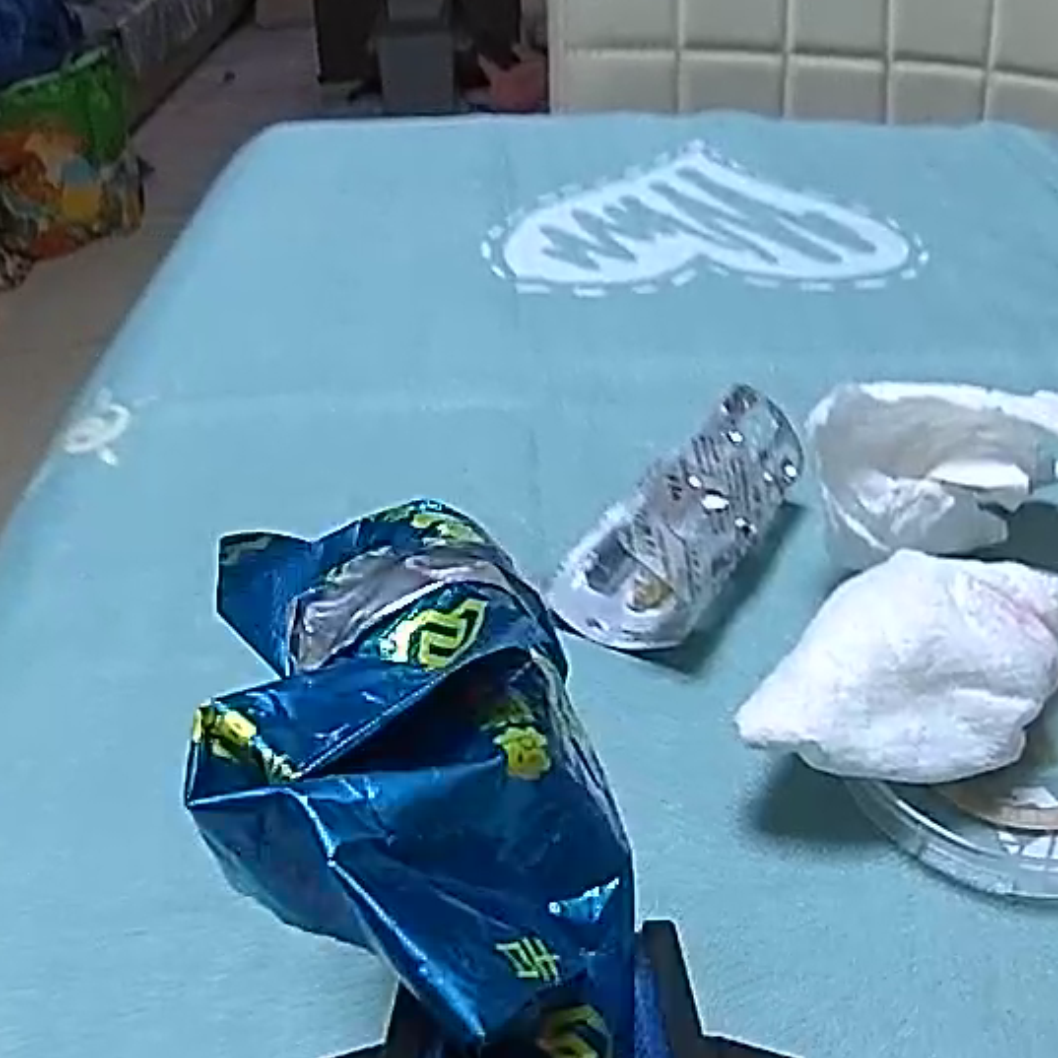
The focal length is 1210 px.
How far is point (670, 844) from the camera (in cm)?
22.6
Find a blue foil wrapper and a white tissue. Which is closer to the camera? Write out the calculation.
Blue foil wrapper: at (414, 796), depth ≈ 9.8 cm
White tissue: at (917, 672), depth ≈ 21.8 cm
Depths: 9.8 < 21.8
Closer to the camera: blue foil wrapper
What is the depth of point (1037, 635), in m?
0.225
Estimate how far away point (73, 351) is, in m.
2.031
